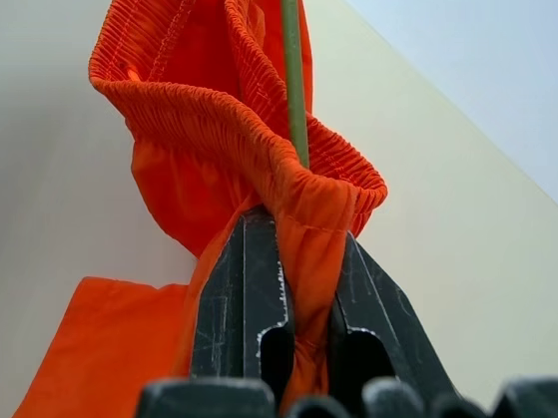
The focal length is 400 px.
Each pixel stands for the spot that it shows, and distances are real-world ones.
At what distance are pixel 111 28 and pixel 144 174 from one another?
6.9 centimetres

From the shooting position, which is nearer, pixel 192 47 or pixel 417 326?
pixel 417 326

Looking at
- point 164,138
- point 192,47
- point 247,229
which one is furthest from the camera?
point 192,47

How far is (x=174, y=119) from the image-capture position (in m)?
0.113

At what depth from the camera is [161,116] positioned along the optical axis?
0.386ft

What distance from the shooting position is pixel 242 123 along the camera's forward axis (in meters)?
0.083

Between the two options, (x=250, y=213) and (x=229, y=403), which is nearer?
(x=229, y=403)

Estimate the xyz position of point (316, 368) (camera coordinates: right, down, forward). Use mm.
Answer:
(6, 27, 67)

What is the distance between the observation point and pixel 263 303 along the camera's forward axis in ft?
0.200

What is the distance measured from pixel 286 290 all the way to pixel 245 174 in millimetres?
39

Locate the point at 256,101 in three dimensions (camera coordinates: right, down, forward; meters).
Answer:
(-0.007, -0.033, 0.118)

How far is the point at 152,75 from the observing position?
0.175 meters

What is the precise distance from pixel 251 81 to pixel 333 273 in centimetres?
7.7

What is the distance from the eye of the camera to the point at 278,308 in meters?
0.060

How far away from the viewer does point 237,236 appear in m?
0.073

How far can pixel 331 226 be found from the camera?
0.219 feet

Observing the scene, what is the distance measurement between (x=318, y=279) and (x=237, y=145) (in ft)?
0.132

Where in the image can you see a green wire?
[289,57]
